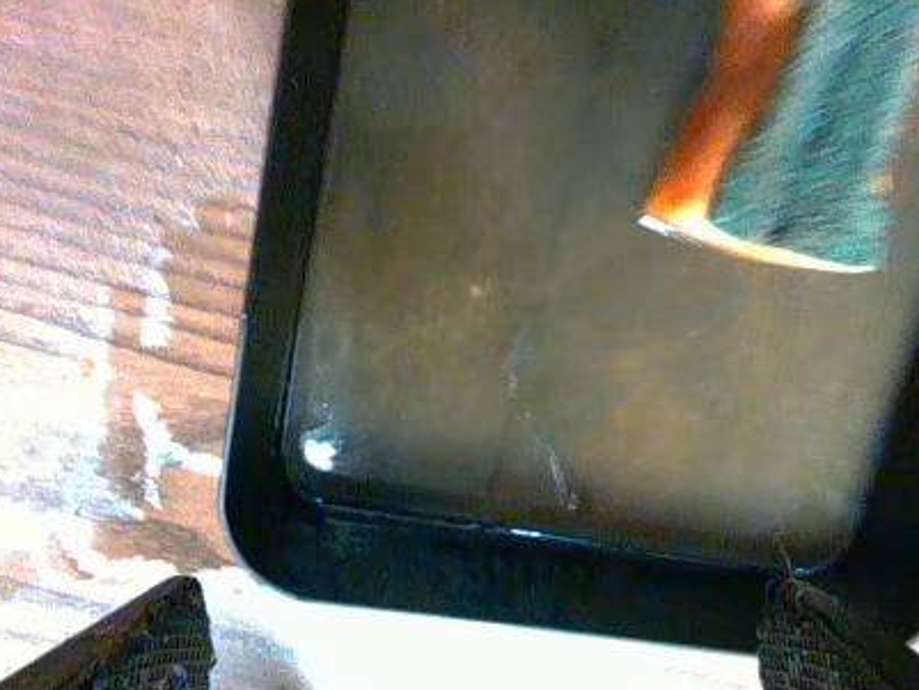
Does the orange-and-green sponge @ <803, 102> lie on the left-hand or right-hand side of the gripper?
Right.
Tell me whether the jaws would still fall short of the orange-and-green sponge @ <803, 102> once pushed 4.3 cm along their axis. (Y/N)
Y.
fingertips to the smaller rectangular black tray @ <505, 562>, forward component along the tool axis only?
Approx. 9 cm.
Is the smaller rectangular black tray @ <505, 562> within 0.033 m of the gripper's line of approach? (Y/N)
N.
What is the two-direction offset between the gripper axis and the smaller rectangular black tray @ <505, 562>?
1 cm to the right, 7 cm down.
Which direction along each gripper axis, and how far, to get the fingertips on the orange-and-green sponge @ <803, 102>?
7 cm to the right, 5 cm up, 10 cm forward.
